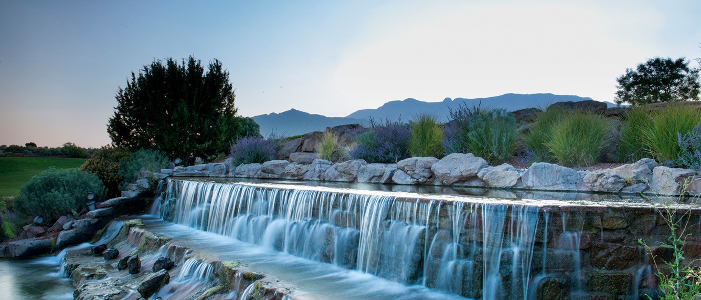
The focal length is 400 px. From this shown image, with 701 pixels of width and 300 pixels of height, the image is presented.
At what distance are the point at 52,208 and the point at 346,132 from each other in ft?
26.5

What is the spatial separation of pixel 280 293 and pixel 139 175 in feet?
26.5

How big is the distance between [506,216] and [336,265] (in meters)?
2.06

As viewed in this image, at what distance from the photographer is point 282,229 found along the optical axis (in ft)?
18.7

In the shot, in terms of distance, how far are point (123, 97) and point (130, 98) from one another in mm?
212

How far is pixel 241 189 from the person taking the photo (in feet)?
22.7

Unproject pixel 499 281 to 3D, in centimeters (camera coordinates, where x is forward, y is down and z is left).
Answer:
(362, 118, -133)

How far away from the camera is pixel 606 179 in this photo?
577 centimetres

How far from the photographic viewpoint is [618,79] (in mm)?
26188

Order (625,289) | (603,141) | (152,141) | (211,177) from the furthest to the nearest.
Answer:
(152,141) → (211,177) → (603,141) → (625,289)

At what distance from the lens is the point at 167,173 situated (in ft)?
35.8

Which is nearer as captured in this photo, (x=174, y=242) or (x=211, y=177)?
(x=174, y=242)

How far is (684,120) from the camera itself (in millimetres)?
6207

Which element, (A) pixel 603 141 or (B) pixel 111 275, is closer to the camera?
(B) pixel 111 275

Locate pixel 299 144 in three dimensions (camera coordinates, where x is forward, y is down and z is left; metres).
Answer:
(14.41, -0.19, 1.83)

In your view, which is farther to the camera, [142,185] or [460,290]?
[142,185]

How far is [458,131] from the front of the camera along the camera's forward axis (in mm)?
8992

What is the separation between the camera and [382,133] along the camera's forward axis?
33.4 ft

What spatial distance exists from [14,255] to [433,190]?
7616mm

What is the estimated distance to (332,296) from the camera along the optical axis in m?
3.69

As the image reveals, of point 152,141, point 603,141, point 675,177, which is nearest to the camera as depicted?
point 675,177

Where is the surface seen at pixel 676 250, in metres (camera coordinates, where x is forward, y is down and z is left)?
(2.52, 0.63, -2.04)

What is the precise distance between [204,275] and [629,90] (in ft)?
95.7
